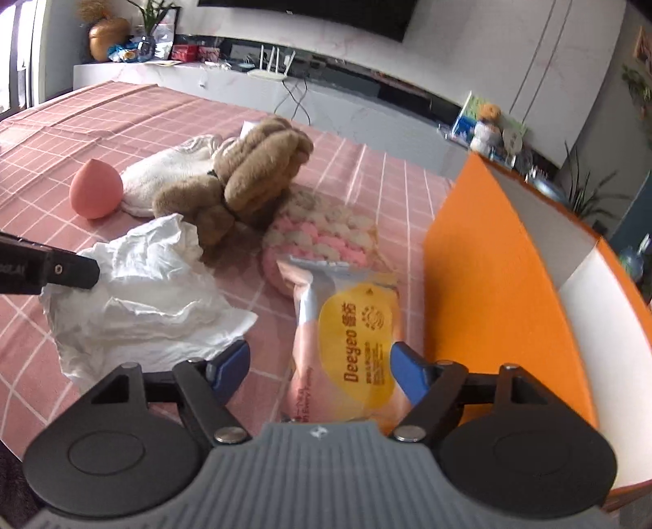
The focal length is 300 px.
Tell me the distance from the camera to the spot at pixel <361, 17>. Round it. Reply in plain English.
It's roughly 44 inches from the lens.
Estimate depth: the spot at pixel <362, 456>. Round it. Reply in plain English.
2 inches or so.
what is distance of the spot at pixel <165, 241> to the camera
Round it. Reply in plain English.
6 inches.
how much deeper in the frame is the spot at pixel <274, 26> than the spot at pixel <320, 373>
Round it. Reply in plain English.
44 inches farther.
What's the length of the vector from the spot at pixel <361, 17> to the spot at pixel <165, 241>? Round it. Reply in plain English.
Looks like 64 inches.
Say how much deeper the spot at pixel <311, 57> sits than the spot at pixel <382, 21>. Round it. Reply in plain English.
10 inches, approximately.
